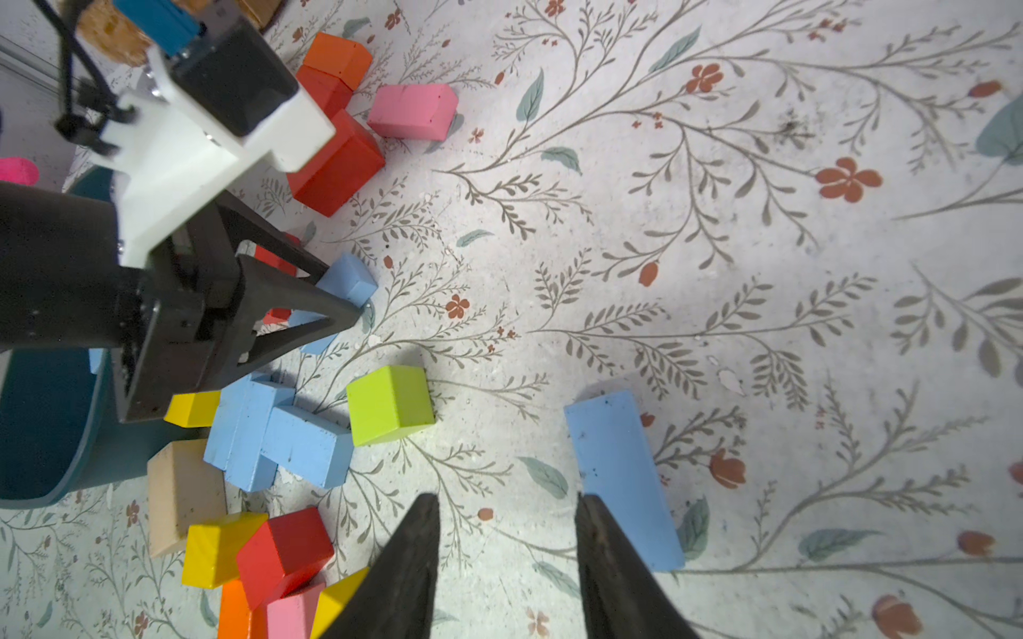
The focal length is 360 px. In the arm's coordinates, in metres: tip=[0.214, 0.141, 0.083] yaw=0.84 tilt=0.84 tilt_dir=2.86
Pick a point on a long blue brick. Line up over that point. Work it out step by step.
Long blue brick: at (619, 475)
Where the gripper would land: (582, 477)
Error right in the image ≈ 0.019 m
Error up in the image ≈ 0.003 m
Image right, in the arm's axes = (cos(yaw), sin(yaw)) = (cos(0.84), sin(0.84)) = (0.667, 0.745)
Image up, in the arm's axes = (-sin(yaw), cos(yaw)) = (-0.745, 0.667)
Move = error right × image right + error up × image up = 0.019 × (0.667, 0.745) + 0.003 × (-0.745, 0.667) = (0.010, 0.016) m
New position = tip + move = (0.214, 0.141) + (0.010, 0.016) = (0.224, 0.157) m
Length of the move = √(0.010² + 0.016²) = 0.019 m
Lined up before the move (within 0.02 m)? 0.019 < 0.02, so yes
